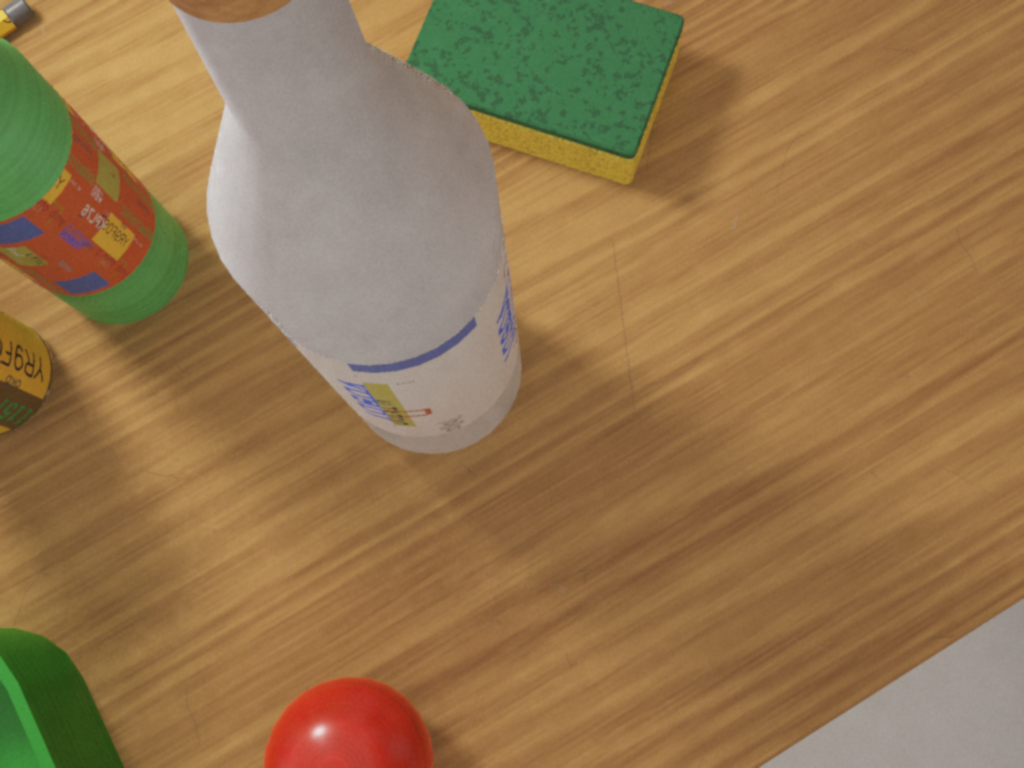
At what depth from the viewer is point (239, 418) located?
0.447m

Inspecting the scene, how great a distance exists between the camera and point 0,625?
16.94 inches

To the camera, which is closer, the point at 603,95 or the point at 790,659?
the point at 790,659

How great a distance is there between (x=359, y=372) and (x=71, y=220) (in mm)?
142

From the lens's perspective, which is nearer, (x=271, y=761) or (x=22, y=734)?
(x=271, y=761)

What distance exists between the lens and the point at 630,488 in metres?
0.432

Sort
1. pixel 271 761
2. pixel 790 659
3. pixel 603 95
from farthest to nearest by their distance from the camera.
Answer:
pixel 603 95 → pixel 790 659 → pixel 271 761

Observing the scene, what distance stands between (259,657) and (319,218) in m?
0.252

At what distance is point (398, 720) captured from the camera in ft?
1.218

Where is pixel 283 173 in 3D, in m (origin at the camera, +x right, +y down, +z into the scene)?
(-0.049, -0.045, 0.219)

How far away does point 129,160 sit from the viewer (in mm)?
479

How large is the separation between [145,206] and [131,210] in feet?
0.048

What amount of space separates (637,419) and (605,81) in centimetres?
14.6

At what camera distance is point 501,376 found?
0.383 meters

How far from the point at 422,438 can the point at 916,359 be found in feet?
0.702

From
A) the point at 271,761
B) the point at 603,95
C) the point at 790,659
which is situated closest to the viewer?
the point at 271,761

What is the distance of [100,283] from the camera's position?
0.414 m

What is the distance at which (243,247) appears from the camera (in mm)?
248

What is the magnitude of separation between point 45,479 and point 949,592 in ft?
1.256

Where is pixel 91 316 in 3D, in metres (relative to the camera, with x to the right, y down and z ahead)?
(-0.185, -0.030, 0.453)

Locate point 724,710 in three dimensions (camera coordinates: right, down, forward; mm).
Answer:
(85, 130, 410)

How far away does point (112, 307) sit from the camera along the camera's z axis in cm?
43.9
